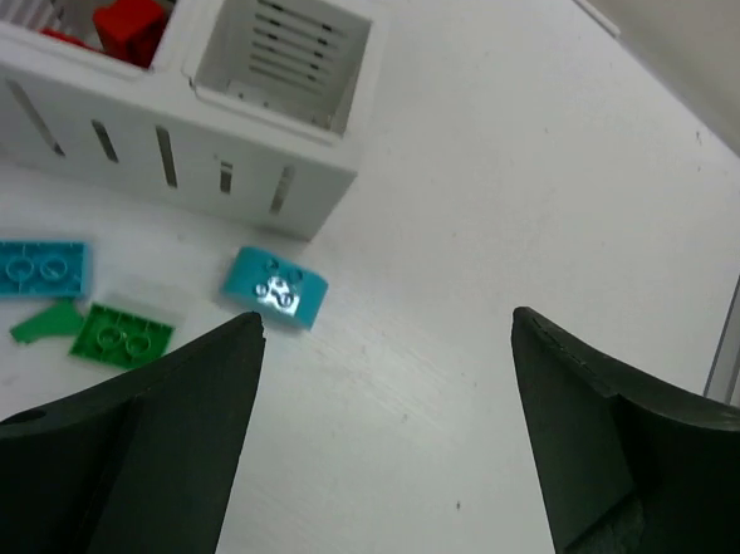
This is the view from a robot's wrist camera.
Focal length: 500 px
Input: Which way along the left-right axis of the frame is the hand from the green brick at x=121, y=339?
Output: Right.
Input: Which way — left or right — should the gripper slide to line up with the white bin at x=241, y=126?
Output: Left.
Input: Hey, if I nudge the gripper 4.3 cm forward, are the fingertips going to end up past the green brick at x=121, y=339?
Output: No.
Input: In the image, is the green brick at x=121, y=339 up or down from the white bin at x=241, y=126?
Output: Down.
